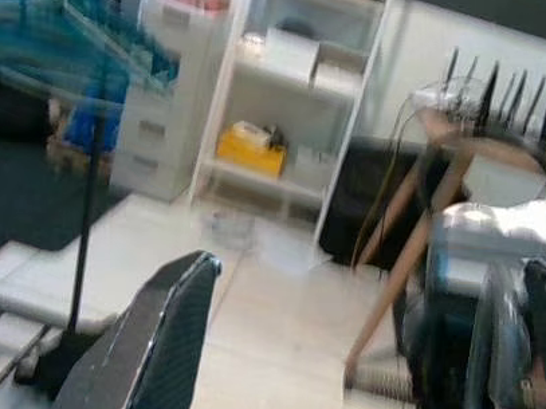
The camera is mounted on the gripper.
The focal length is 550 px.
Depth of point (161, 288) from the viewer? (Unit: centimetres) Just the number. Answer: 9.4
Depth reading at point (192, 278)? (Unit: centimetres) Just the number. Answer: 10.0
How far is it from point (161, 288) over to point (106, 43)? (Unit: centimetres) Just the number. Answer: 82.7
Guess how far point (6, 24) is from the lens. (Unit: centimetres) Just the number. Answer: 87.0
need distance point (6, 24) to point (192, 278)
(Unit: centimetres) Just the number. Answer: 91.8
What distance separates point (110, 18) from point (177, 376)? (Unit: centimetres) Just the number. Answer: 82.6
